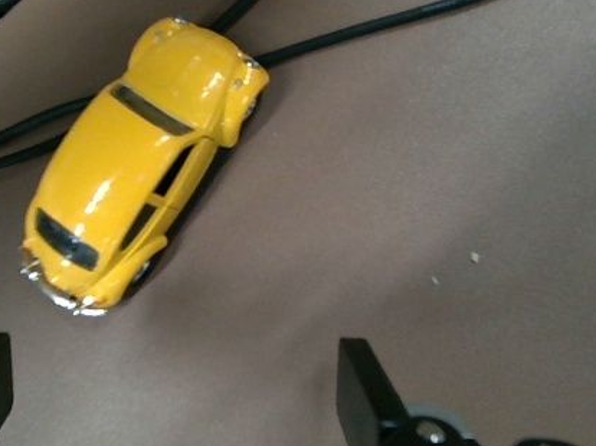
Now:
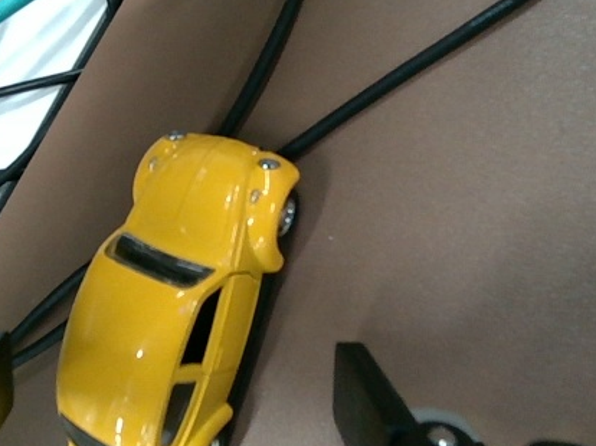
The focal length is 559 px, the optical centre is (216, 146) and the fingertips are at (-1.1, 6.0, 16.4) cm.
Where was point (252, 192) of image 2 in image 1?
[236, 81]
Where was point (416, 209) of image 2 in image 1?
[343, 129]
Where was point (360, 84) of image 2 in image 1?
[330, 26]
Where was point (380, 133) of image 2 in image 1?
[334, 68]
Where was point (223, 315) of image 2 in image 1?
[190, 165]
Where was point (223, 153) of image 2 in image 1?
[218, 45]
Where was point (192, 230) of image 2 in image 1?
[182, 96]
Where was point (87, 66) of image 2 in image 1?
out of view
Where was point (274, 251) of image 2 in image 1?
[236, 131]
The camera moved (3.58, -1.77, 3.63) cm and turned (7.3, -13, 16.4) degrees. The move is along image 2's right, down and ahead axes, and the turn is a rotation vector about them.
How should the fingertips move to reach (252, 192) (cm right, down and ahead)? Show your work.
Same point in image 1: (236, 81)
Lens distortion: small
With the camera's turn undone = (236, 81) rotated by (-7.3, 13, -16.4) degrees = (354, 129)
Shift in x = 354 − 252 = 102 px
Pixels from centre = 354 − 216 = 138 px
Depth = (focal length × move right − pixels from centre × move ahead) ÷ shift = (559 × 3.58 − 138 × 3.63) ÷ 102 = (2001.22 − 500.94) ÷ 102 = 1500.28 ÷ 102 = 14.7 cm
Right of the camera = (x − centre x) × depth ÷ focal length = (252 − 216) × 14.7 ÷ 559 = 0.9 cm
Down from the camera = (y − centre y) × depth ÷ focal length = (192 − 146) × 14.7 ÷ 559 = 1.2 cm
From the fingertips = (right, down, depth) − fingertips = (0.9, 1.2, 14.7) − (-1.1, 6.0, 16.4) = (2.0, -4.8, -1.7) cm
Between the fingers? no
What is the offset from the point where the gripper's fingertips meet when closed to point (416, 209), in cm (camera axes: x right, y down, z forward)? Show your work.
Same point in image 1: (343, 129)
Lens distortion: small
With the camera's turn undone = (343, 129) rotated by (-7.3, 13, -16.4) degrees = (484, 144)
Shift in x = 484 − 416 = 68 px
Pixels from centre = 484 − 216 = 268 px
Depth = (focal length × move right − pixels from centre × move ahead) ÷ shift = (559 × 3.58 − 268 × 3.63) ÷ 68 = (2001.22 − 972.84) ÷ 68 = 1028.38 ÷ 68 = 15.1 cm
Right of the camera = (x − centre x) × depth ÷ focal length = (416 − 216) × 15.1 ÷ 559 = 5.4 cm
Down from the camera = (y − centre y) × depth ÷ focal length = (209 − 146) × 15.1 ÷ 559 = 1.7 cm
From the fingertips = (right, down, depth) − fingertips = (5.4, 1.7, 15.1) − (-1.1, 6.0, 16.4) = (6.5, -4.3, -1.3) cm
Between the fingers? no
